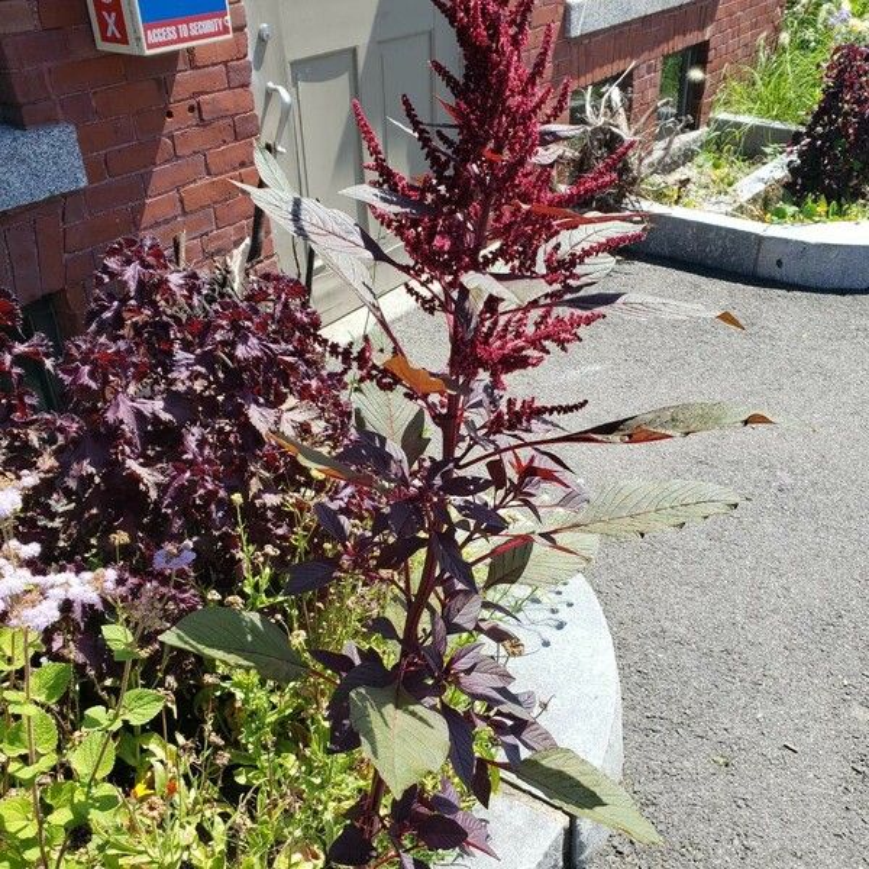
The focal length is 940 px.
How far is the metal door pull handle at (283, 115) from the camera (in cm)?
436.3
